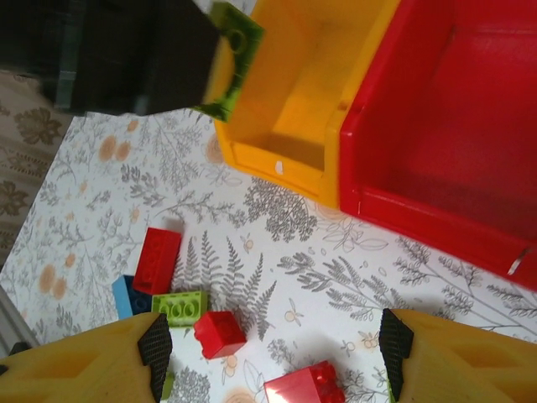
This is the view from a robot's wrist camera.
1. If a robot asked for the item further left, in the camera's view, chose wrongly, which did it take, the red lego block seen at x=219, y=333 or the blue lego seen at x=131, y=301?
The red lego block
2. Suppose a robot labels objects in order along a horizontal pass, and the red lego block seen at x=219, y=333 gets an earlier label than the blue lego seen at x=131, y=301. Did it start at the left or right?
Right
